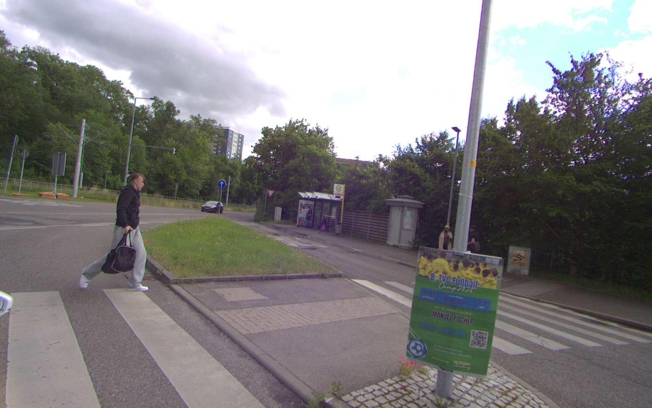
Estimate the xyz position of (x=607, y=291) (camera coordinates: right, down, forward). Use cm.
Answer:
(1025, 275, 1227)

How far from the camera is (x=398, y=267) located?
12359 millimetres

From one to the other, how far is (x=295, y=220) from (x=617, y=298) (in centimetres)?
2440

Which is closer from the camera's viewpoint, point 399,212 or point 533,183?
point 533,183

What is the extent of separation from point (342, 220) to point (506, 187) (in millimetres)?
10759

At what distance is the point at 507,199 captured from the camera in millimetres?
14829

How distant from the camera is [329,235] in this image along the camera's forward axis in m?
22.8

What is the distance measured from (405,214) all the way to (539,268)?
6607mm

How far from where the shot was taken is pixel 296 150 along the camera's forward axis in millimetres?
35233

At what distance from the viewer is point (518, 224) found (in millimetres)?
16031

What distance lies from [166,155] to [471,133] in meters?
78.0

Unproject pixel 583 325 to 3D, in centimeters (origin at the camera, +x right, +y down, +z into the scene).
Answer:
(558, 235, 730)

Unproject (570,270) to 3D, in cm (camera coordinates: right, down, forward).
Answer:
(1164, 264, 1606)

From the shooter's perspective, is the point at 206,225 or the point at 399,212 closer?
the point at 206,225

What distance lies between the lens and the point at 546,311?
8.30m

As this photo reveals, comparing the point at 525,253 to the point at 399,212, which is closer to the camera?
the point at 525,253

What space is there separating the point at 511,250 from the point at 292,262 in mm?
10474

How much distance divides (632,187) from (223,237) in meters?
15.2

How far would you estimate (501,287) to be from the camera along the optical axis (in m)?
2.79

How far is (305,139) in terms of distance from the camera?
108 ft

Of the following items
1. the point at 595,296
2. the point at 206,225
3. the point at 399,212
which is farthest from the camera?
the point at 399,212

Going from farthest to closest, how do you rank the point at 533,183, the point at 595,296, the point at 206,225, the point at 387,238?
1. the point at 387,238
2. the point at 206,225
3. the point at 533,183
4. the point at 595,296

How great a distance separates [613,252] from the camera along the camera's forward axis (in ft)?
44.5
